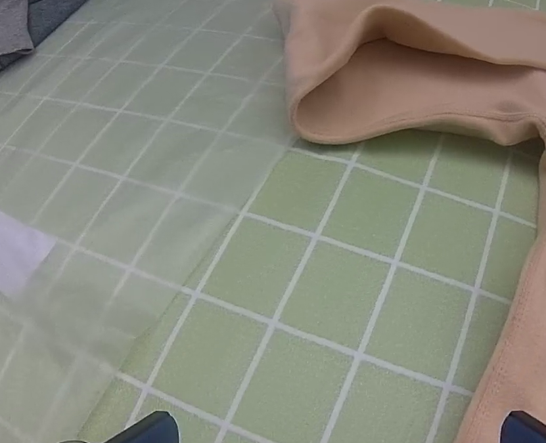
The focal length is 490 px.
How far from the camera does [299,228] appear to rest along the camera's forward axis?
0.228 meters

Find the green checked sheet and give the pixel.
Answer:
[313, 243]

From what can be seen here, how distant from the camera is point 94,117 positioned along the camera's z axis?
0.978 feet

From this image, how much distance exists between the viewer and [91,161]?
0.898ft

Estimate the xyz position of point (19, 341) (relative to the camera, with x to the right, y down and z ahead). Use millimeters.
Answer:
(-125, 53, 212)

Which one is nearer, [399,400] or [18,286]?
[399,400]

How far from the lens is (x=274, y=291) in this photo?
21.0 centimetres

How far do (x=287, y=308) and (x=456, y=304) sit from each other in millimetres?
72

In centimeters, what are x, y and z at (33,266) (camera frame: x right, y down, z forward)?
(-12.6, 1.9, 23.6)

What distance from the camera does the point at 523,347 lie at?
162 millimetres

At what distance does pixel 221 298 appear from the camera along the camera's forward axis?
21.1 centimetres

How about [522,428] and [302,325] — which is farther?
[302,325]

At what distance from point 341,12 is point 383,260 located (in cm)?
15.8

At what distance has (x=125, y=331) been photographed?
0.682ft

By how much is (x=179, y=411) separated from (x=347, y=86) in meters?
0.194

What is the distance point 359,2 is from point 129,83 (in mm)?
157

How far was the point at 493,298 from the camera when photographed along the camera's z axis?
0.643 ft

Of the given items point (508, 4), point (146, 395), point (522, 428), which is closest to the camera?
point (522, 428)
